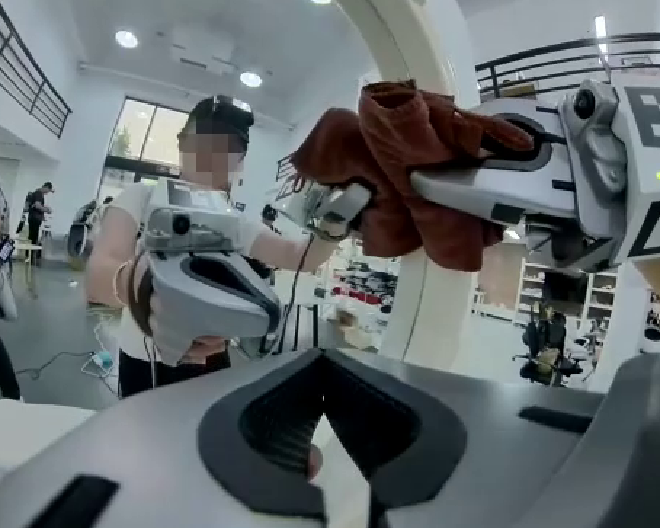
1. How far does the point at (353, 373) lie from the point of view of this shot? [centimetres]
8.7 centimetres
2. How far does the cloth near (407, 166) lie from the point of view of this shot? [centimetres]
12.2 centimetres
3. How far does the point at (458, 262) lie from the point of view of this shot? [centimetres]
15.1 centimetres
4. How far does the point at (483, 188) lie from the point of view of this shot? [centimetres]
10.6 centimetres
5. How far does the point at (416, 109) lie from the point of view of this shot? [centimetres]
8.3 centimetres
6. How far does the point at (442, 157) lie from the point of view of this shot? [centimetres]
10.6 centimetres
